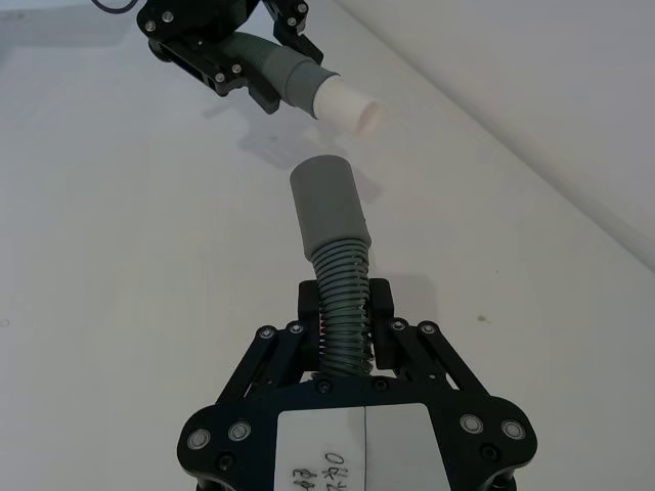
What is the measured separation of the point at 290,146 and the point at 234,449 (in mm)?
320

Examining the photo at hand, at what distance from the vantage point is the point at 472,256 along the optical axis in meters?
0.33

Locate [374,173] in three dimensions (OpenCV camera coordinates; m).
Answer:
(0.043, -0.069, 0.385)

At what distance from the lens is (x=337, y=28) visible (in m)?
0.58

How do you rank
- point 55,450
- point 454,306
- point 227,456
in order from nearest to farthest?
point 227,456
point 55,450
point 454,306

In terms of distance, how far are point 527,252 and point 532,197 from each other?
0.219 ft

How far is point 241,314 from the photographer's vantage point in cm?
28.1

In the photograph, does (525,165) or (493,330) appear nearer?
(493,330)

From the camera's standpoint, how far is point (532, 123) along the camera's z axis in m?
0.40

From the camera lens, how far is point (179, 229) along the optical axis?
321 mm

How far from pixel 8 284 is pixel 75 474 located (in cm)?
15.2

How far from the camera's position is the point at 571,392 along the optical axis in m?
0.26

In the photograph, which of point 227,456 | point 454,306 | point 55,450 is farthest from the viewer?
point 454,306

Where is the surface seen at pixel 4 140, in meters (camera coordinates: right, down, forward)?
(-0.314, -0.101, 0.384)

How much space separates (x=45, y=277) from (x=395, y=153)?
318 millimetres

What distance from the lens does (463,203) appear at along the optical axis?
36.7 cm

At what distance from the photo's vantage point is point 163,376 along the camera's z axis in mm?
250

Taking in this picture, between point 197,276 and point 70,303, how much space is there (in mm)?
87

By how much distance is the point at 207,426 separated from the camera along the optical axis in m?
0.11

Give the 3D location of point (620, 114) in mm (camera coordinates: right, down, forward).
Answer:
(236, -106, 322)

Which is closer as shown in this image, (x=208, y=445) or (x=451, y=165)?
(x=208, y=445)

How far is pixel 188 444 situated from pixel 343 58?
1.694 feet

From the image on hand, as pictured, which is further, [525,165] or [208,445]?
[525,165]
